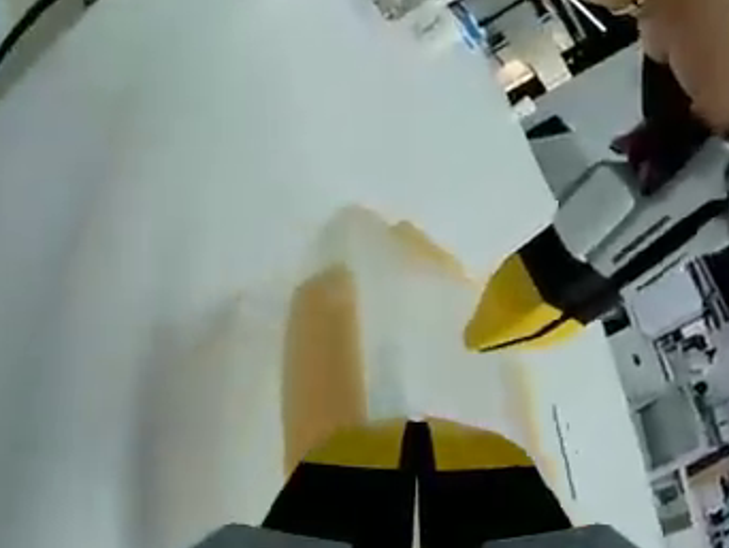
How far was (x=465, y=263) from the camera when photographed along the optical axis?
481 millimetres

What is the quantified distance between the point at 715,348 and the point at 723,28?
5629 millimetres

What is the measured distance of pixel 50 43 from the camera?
16.6 centimetres

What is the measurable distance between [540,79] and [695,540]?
3872 mm

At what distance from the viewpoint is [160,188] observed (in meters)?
0.203

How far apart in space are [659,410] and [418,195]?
2.143 meters

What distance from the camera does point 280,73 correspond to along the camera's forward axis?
0.339 metres

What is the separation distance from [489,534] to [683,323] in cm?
273.4

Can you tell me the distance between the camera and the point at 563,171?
181.0 centimetres

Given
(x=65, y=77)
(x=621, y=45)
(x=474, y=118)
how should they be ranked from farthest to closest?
(x=621, y=45)
(x=474, y=118)
(x=65, y=77)

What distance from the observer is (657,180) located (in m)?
0.124

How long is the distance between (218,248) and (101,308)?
0.076 metres

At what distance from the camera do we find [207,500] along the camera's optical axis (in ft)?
0.509

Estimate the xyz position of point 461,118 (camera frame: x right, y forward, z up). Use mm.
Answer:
(180, 797, 292)

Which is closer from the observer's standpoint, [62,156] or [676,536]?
[62,156]

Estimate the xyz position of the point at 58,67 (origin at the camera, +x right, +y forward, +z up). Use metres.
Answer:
(-0.157, 0.168, 0.096)

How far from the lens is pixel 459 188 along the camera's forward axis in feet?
1.923

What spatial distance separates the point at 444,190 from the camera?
53.2 cm

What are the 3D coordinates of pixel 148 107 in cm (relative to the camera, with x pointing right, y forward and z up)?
(-12.0, 21.2, 8.6)

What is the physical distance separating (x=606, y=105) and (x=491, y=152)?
2698mm

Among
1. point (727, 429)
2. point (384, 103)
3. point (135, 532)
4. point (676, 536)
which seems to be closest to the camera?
point (135, 532)

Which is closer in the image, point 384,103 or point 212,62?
point 212,62

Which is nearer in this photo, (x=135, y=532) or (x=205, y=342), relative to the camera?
(x=135, y=532)
